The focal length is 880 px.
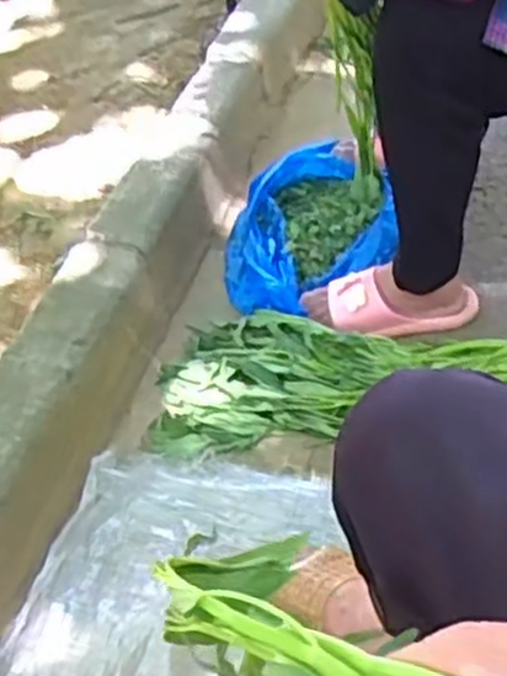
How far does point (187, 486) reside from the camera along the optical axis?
3.386 feet

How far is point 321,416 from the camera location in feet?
3.49

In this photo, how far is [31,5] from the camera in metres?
2.02

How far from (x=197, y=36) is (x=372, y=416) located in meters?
1.50

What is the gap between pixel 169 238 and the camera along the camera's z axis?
4.077ft

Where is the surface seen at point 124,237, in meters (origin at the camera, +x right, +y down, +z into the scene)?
(-0.164, -0.131, 1.206)

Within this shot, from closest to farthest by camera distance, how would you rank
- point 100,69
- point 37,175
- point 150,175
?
point 150,175 → point 37,175 → point 100,69

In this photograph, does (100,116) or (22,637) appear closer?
(22,637)

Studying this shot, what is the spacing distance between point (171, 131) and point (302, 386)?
55.3 centimetres

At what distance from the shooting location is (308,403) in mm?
1062

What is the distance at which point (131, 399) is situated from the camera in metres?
1.18

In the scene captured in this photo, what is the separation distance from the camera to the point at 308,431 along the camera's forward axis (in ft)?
3.51

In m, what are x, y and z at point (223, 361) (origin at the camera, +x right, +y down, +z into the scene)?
(-0.035, 0.032, 1.146)

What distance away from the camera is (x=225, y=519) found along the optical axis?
997mm

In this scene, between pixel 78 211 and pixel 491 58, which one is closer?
pixel 491 58

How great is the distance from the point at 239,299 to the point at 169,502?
0.34m

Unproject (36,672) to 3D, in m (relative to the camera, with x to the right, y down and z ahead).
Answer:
(-0.206, 0.324, 0.872)

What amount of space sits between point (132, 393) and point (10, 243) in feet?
1.25

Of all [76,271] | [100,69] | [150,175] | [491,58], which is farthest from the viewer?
[100,69]

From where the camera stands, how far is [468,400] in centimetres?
45.8

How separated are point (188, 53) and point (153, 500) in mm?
1054

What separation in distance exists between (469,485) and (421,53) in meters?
0.58

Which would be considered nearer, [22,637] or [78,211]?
[22,637]
